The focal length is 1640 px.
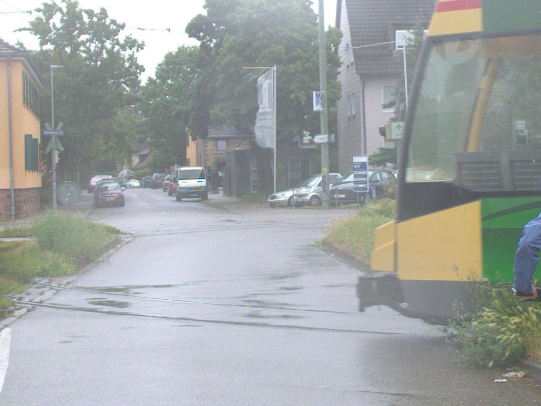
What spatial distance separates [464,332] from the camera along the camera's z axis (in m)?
12.2

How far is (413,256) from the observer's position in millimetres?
13228

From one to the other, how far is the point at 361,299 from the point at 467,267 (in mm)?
1536

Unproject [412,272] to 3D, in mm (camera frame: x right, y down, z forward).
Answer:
(1151, 563, 13262)

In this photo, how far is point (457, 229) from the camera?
12.9 meters

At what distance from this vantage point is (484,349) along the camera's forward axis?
1203cm

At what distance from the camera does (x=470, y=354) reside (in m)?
12.2

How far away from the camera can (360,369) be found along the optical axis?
39.9 ft

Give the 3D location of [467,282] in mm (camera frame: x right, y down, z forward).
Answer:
(1550, 622, 12882)

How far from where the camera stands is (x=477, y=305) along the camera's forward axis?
1286 cm

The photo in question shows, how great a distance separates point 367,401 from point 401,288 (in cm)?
279

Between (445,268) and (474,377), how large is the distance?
134 cm

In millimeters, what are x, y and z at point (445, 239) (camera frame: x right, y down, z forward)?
(1389, 291, 13015)

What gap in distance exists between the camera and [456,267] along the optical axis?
12953 mm

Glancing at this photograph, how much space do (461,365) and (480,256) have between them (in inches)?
42.0

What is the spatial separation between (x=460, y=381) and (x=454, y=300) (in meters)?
1.22

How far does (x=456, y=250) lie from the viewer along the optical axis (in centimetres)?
1294
